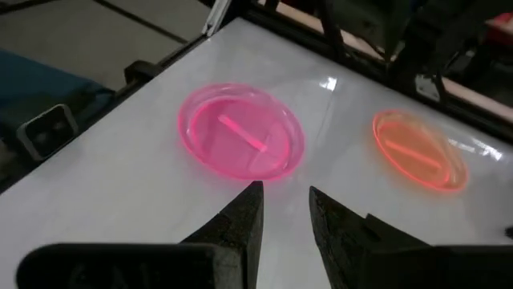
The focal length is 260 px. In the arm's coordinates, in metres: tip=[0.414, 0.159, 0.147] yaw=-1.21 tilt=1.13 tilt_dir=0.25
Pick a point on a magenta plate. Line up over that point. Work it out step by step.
Magenta plate: at (240, 144)
Spot straight below the gripper: (229, 284)
Error right in the picture ~ -0.001 m
Error up in the picture ~ 0.150 m
Picture right, in the arm's axes = (cos(yaw), sin(yaw)) = (cos(-1.21), sin(-1.21)) = (0.353, -0.936)
Picture up, in the arm's axes = (-sin(yaw), cos(yaw)) = (0.936, 0.353)
Move = error right * picture right + error up * picture up = -0.001 * (0.353, -0.936) + 0.150 * (0.936, 0.353) = (0.140, 0.054) m
New position = tip + move = (0.414, 0.159) + (0.140, 0.054) = (0.554, 0.213) m
Distance to move = sqrt(0.140**2 + 0.054**2) = 0.150 m
Lined up to begin with (within 0.02 m)? 0.150 >= 0.02, so no
